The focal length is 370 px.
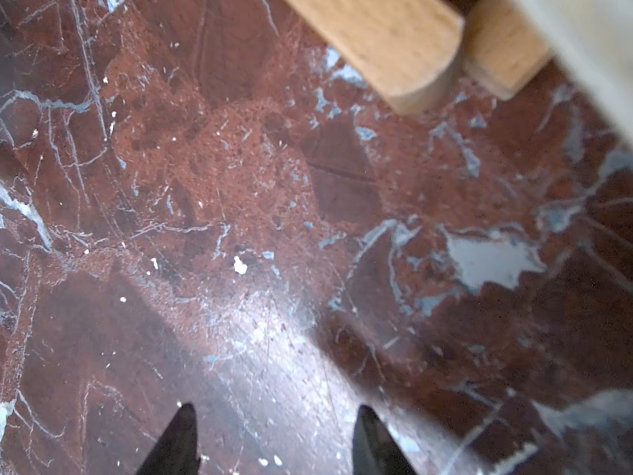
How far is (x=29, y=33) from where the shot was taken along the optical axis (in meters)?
0.17

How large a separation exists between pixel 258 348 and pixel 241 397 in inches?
0.77

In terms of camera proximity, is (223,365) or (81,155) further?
(81,155)

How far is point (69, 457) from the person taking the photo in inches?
7.13

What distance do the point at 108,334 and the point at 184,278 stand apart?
0.05 metres

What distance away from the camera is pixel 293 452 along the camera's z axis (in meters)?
0.13

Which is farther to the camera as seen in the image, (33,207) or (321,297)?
(33,207)

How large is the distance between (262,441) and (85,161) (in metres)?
0.14

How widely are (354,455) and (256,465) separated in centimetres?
5.5

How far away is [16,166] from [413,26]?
21.3 centimetres

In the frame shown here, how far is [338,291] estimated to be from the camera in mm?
120

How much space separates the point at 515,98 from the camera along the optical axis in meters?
0.10

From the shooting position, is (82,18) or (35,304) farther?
(35,304)

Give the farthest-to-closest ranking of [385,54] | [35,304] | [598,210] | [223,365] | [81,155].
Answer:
[35,304] → [81,155] → [223,365] → [598,210] → [385,54]

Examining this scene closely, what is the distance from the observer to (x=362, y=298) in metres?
0.12

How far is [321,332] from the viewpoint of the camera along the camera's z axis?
4.88 inches

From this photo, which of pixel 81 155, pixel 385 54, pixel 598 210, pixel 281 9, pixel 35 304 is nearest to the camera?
pixel 385 54

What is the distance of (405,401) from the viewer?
0.381 feet

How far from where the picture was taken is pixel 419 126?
0.352ft

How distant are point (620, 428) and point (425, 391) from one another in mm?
42

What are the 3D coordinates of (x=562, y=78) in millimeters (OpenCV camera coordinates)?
(59, -36, 95)

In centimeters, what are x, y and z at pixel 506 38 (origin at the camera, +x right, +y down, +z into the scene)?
(4.1, -4.1, 8.4)

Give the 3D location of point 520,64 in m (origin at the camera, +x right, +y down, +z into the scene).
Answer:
(0.044, -0.036, 0.085)
